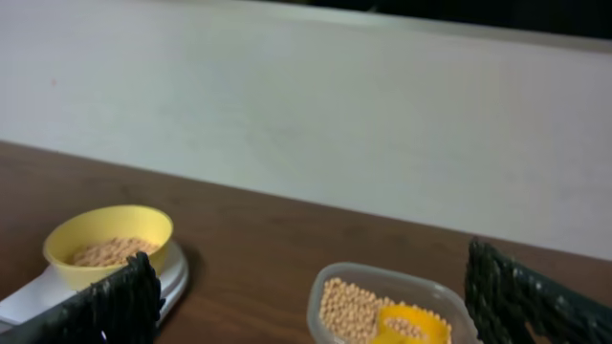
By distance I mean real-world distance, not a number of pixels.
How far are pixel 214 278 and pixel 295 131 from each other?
32.0 centimetres

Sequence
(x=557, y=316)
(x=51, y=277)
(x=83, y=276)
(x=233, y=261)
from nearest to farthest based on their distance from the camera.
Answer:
(x=557, y=316)
(x=83, y=276)
(x=51, y=277)
(x=233, y=261)

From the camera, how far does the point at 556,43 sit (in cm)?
51.2

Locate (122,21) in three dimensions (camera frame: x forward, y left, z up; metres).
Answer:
(0.608, 0.356, 0.295)

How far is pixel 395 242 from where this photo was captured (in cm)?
55.4

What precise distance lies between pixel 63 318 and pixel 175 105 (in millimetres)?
637

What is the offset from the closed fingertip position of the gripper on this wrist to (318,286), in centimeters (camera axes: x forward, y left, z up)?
(21.9, -1.6, -8.3)

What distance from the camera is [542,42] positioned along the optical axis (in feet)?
1.684

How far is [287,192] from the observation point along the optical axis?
2.174 feet

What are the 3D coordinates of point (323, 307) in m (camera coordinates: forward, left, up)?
(0.298, -0.020, -0.132)

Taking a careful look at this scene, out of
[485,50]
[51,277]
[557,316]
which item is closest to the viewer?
[557,316]

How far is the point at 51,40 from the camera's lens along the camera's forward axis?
25.48 inches

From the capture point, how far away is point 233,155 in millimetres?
656

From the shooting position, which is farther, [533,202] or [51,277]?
[533,202]

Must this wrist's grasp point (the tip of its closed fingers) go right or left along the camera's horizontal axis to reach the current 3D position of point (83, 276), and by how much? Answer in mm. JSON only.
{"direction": "left", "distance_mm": 200}

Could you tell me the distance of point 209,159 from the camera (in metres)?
0.667

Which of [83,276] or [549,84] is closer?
[83,276]

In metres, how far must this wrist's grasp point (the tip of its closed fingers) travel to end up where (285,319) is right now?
0.300

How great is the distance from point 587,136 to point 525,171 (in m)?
0.110

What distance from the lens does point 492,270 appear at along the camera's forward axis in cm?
7.9

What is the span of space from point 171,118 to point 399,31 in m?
0.478

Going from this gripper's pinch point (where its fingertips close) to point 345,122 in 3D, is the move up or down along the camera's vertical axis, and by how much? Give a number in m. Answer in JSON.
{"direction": "up", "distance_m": 0.126}

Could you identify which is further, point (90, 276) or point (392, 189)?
point (392, 189)

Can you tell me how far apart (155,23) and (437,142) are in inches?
23.16

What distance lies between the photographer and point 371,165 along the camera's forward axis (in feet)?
2.018

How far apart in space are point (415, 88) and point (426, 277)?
1.062ft

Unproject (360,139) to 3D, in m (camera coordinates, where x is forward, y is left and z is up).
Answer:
(0.602, -0.110, 0.059)
